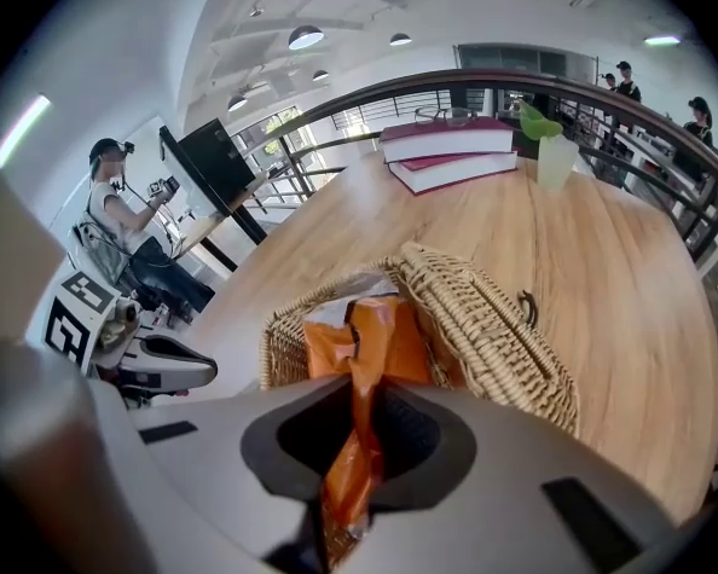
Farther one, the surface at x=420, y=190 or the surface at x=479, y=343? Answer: surface at x=420, y=190
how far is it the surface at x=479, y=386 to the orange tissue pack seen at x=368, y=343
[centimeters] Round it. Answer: 6
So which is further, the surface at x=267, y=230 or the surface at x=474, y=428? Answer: surface at x=267, y=230
